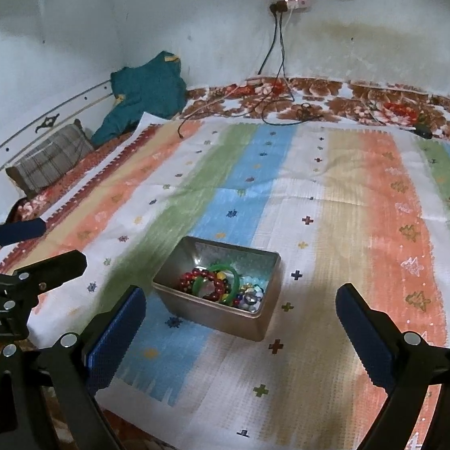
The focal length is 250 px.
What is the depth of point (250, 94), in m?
0.98
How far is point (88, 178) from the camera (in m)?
0.70
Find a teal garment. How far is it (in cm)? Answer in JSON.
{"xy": [152, 88], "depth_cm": 99.0}
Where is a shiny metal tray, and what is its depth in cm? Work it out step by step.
Location: (192, 252)
Endpoints: (204, 325), (229, 244)
Size in pixels = √((229 - 204)² + (325 - 244)²) = 85 px
Physical size ≈ 11.3 cm
Depth = focal length · physical size / size in pixels = 250 · 11.3 / 85 = 33.2 cm
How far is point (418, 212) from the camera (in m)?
0.40
